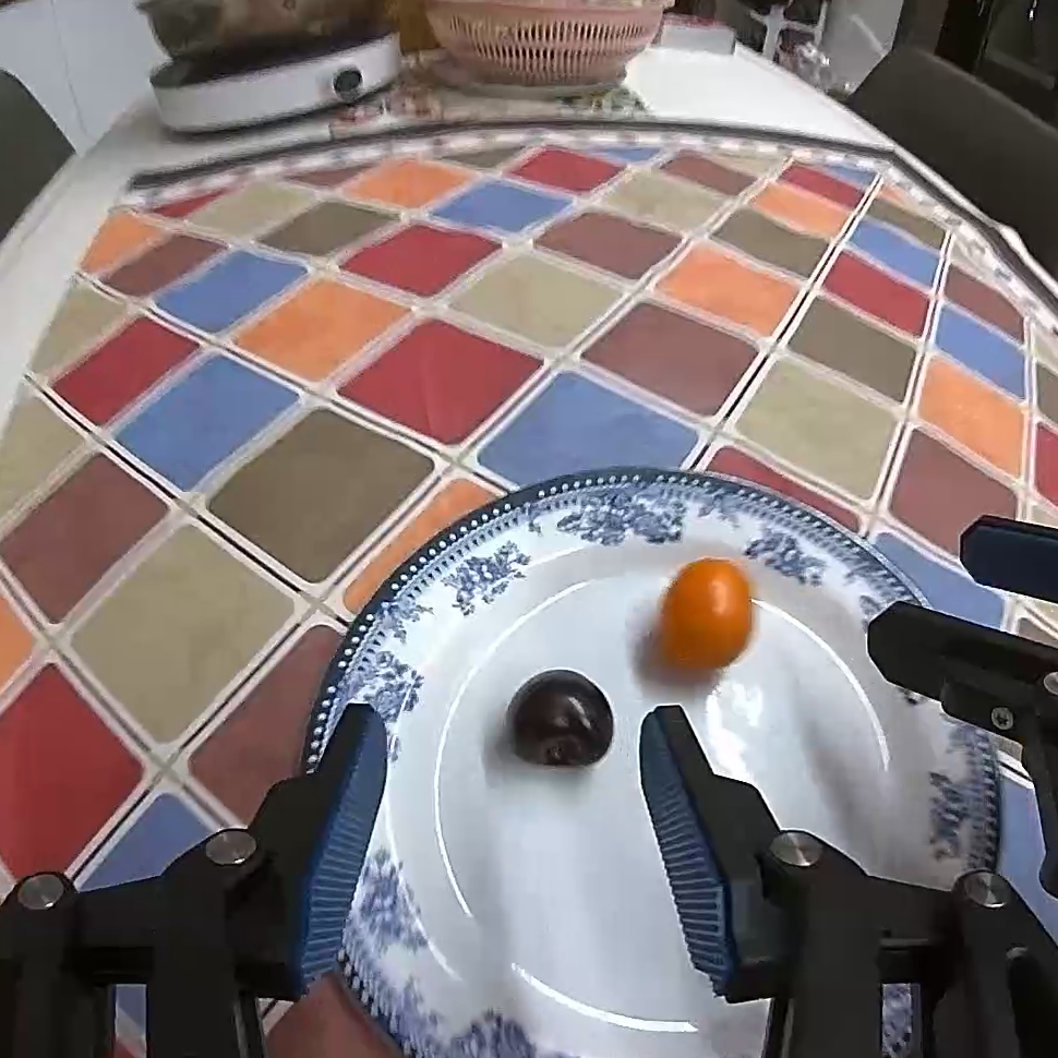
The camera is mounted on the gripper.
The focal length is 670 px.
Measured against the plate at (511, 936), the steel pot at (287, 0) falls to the left in the image.
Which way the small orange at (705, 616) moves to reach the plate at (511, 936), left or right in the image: left.
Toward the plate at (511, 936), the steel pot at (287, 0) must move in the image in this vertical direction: down.
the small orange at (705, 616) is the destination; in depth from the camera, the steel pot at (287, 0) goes closer
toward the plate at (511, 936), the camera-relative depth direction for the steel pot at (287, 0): closer
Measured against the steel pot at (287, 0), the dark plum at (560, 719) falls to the right in the image.
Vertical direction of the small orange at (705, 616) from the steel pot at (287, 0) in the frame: down
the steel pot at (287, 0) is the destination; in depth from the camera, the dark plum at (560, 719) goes farther
